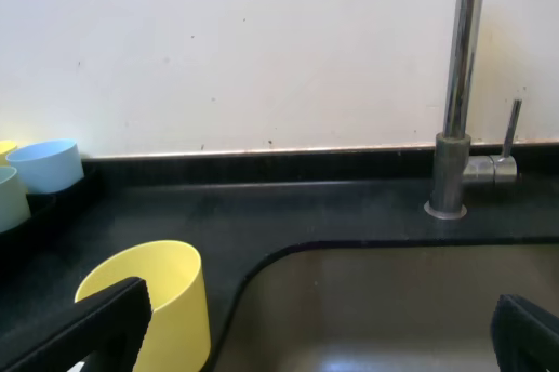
- Along the tool's pointing axis, how far past the tip is the faucet near (458,102)? [cm] Tell me briefly.
- Roughly 29.2 cm ahead of the tips.
- What lateral offset do the fingertips have to make up to be aligned with the faucet near (458,102)? [cm] Tell me briefly.
- Roughly 13.7 cm to the right for the faucet near (458,102).
